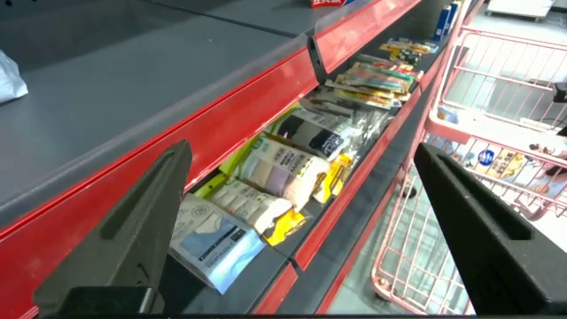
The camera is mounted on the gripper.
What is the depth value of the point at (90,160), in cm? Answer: about 15.6 centimetres
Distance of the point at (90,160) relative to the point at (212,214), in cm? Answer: about 45.8 centimetres
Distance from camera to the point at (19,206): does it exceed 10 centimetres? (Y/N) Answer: Y
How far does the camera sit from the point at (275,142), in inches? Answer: about 28.1 inches
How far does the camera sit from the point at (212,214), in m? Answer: about 0.599 metres
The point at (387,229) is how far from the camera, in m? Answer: about 1.036 metres
